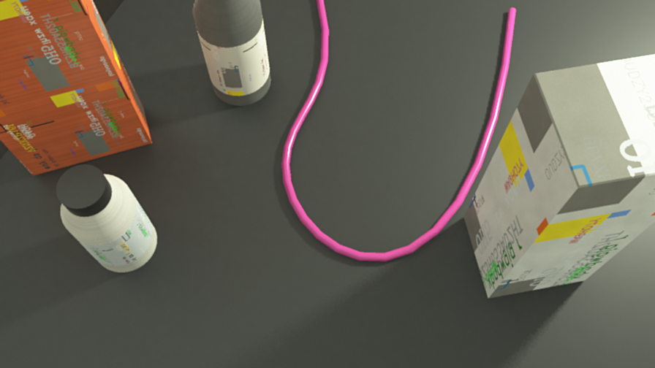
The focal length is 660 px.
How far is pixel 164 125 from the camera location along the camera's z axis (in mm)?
533

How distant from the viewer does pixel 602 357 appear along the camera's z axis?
1.486ft

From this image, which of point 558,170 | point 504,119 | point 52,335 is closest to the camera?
point 558,170

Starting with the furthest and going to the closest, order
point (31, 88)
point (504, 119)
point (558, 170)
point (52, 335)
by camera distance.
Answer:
point (504, 119) > point (52, 335) > point (31, 88) > point (558, 170)

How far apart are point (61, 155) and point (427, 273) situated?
290 mm

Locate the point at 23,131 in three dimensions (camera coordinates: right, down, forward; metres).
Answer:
(-0.213, -0.037, 0.460)

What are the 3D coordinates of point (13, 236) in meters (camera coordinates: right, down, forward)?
(-0.235, 0.040, 0.491)

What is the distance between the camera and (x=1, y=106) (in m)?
0.430

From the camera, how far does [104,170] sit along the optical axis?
0.515 metres

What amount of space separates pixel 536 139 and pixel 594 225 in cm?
6.2

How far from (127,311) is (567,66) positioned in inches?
16.00

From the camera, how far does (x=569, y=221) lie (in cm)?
34.4

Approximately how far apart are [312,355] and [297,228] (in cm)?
9.6

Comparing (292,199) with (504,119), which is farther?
(504,119)

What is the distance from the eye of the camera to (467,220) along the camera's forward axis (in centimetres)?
48.9

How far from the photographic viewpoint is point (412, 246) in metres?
0.481

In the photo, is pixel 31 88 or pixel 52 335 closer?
pixel 31 88

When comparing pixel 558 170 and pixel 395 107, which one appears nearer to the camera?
pixel 558 170

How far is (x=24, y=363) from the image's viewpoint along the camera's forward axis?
0.451 metres

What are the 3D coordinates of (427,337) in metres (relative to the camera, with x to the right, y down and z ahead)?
(0.070, 0.108, 0.459)

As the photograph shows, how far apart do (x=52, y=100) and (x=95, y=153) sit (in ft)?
0.257

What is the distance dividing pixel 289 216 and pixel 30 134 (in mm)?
194

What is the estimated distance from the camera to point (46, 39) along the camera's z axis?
1.285 ft
